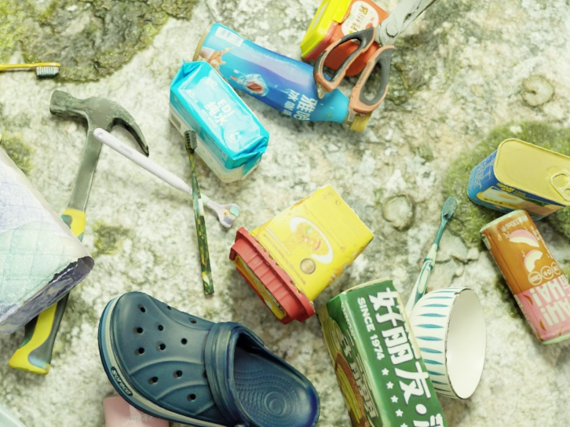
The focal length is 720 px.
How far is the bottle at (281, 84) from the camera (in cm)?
85.7
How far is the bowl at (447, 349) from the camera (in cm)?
77.0
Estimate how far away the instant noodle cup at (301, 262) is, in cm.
77.0
